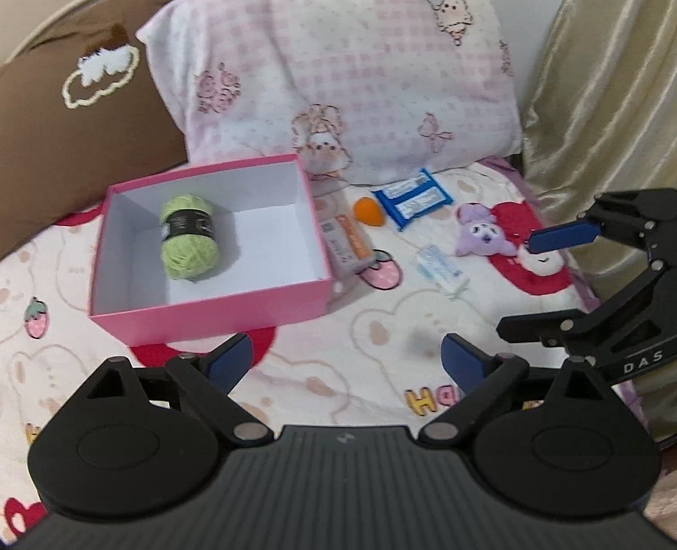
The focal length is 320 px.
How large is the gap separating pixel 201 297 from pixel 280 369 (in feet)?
0.50

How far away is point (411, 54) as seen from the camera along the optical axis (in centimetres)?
44.3

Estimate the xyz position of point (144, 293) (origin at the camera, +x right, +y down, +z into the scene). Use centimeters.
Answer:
(-28.8, 3.0, 41.9)

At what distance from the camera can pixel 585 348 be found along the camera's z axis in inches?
4.59

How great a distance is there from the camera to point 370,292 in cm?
46.3

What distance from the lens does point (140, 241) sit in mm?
458

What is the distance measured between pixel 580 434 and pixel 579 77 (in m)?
1.00

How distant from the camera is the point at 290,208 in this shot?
52.2cm

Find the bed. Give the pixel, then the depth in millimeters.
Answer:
[362, 341], 422 millimeters

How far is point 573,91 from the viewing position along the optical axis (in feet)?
2.05

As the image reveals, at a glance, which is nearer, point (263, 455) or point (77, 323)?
point (263, 455)

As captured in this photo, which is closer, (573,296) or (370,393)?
(370,393)

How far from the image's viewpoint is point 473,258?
1.653 ft

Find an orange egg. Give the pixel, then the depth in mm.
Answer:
(369, 212), 501 mm

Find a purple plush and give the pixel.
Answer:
(481,233)

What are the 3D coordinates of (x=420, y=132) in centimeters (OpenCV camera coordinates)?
(14.3, -24.8, 51.6)

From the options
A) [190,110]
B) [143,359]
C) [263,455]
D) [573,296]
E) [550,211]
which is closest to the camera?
[263,455]

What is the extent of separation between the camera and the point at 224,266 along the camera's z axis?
1.500 feet

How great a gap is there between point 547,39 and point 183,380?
110.0cm

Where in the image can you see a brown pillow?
(58, 146)

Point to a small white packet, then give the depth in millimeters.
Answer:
[442,270], 467 millimeters

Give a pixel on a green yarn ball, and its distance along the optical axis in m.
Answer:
(190, 239), 0.396 m

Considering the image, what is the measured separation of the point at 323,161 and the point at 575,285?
51.3cm
